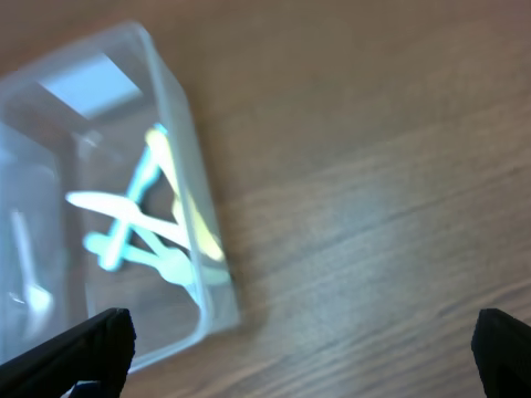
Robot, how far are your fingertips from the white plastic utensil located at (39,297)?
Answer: 42.0 centimetres
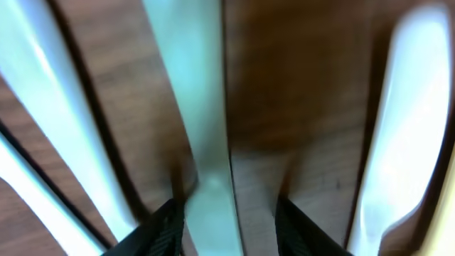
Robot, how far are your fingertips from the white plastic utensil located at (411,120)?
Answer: 7.3 centimetres
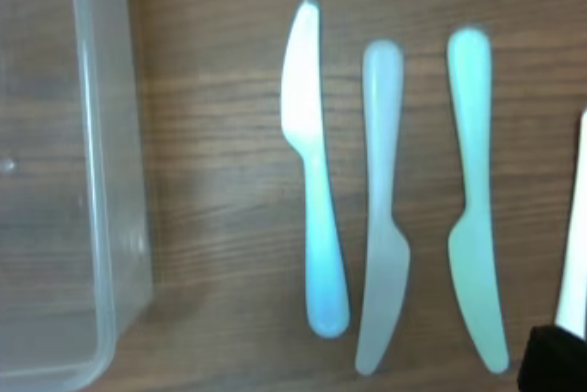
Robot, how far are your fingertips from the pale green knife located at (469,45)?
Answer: 24.6 centimetres
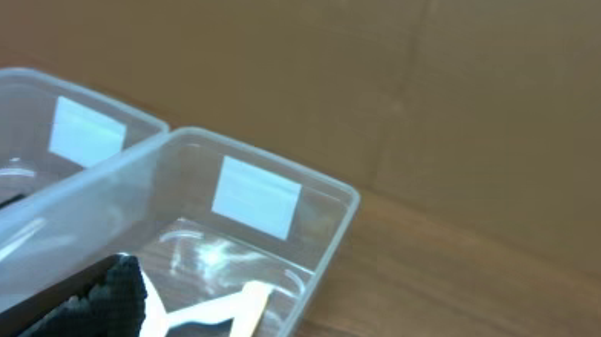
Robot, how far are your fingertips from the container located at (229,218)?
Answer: 43.2 centimetres
